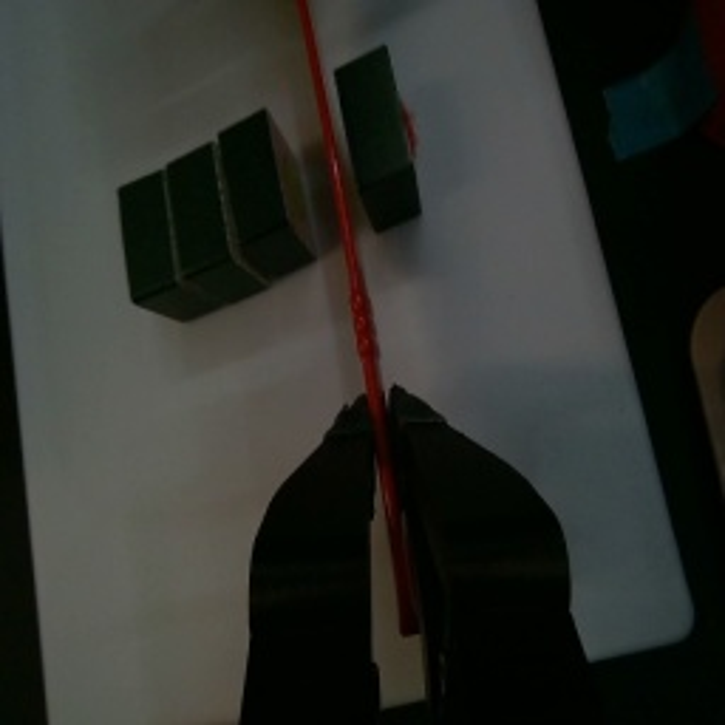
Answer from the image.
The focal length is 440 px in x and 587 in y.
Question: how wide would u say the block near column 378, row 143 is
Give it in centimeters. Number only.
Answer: 2.0

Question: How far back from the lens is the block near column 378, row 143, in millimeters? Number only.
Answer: 150

